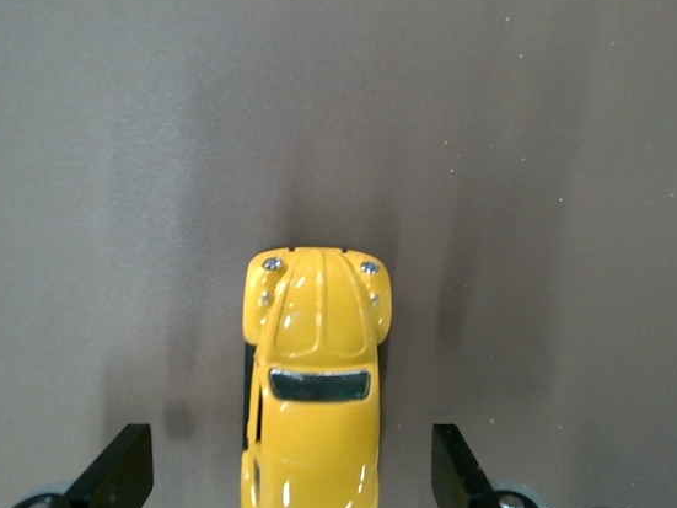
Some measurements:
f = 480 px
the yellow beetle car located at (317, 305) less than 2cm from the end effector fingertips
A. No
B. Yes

A

